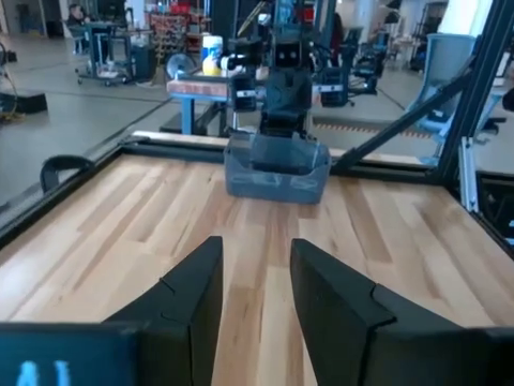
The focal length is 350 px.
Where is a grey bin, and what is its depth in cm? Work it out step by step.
Position in the image: (268, 181)
Edges: (225, 163), (328, 174)
Apparent size = √((328 - 225)² + (174 - 163)²) = 104 px
Actual size ≈ 18.7 cm
Depth = focal length · actual size / apparent size = 350 · 18.7 / 104 = 62.9 cm
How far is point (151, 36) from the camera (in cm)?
460.5
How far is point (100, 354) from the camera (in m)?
0.035
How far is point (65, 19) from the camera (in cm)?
491.8
